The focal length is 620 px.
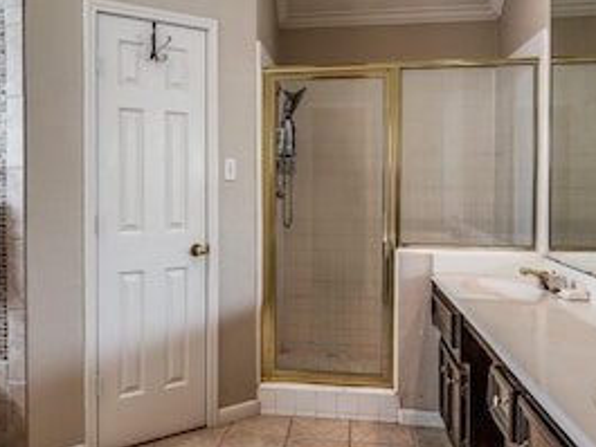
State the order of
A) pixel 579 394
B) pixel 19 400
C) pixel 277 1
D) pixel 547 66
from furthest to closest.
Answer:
1. pixel 277 1
2. pixel 547 66
3. pixel 19 400
4. pixel 579 394

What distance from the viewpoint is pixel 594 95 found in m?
2.46

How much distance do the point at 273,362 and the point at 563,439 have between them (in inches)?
85.6

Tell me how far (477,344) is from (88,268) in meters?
1.61

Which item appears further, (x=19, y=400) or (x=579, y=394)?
(x=19, y=400)

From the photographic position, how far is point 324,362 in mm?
3421

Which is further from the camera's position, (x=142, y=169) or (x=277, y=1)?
(x=277, y=1)

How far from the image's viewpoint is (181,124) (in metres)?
2.89

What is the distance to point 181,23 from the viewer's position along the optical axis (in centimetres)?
283

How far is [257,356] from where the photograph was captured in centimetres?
324

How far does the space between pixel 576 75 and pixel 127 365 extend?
227cm

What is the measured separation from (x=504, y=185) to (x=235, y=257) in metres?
1.44

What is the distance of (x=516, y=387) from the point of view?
66.6 inches

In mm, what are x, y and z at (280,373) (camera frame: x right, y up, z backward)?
(-119, -815, -3370)

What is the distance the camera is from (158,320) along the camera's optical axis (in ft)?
9.40

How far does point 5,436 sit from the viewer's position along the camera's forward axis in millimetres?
2487

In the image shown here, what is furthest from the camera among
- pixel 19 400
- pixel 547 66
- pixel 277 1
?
pixel 277 1

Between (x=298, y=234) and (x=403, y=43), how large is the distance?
1785mm

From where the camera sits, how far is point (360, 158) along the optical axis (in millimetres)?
3432

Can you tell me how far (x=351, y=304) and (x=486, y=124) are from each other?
118cm

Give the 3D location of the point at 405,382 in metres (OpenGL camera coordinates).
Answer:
(0.53, -0.81, -3.26)

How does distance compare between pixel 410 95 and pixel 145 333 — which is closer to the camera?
pixel 145 333

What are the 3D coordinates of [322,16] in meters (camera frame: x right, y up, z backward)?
(0.15, 1.45, -4.33)
